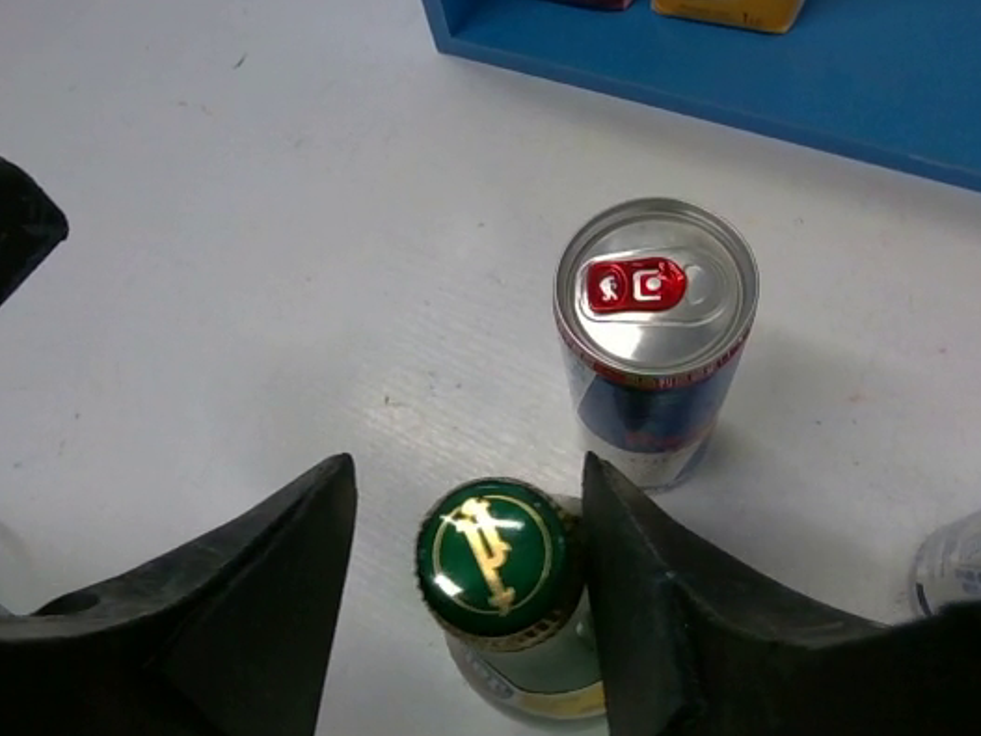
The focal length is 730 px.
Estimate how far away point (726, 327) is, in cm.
18.0
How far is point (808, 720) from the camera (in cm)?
4.5
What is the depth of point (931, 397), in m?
0.292
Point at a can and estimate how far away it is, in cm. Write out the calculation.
Pixel: (656, 280)
Edges: (554, 304), (733, 370)
Apparent size = √((733 - 554)² + (370 - 304)²) = 191 px
Real size ≈ 4.9 cm
Depth = focal length · real size / apparent size = 730 · 4.9 / 191 = 18.7 cm
